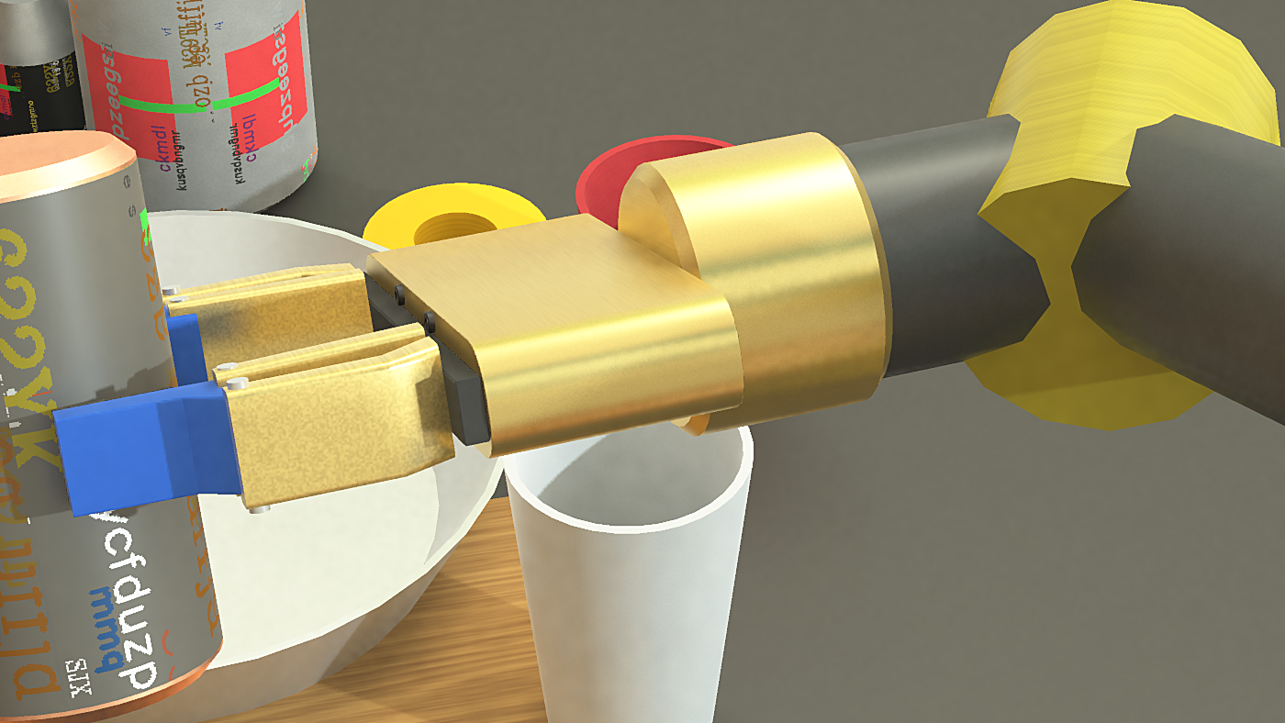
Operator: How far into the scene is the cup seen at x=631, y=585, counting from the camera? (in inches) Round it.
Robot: About 33 inches.
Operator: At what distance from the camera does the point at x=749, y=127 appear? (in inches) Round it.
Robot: About 47 inches.
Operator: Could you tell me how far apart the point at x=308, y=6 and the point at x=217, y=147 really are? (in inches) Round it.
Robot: About 7 inches.
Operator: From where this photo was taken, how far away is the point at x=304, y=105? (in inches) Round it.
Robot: About 44 inches.
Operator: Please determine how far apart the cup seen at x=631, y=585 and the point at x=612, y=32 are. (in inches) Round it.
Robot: About 18 inches.
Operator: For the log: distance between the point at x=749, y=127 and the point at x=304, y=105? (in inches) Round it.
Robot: About 7 inches.
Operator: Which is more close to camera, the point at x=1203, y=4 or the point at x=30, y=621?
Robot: The point at x=30, y=621.
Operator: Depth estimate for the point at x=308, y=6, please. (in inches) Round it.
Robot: About 49 inches.
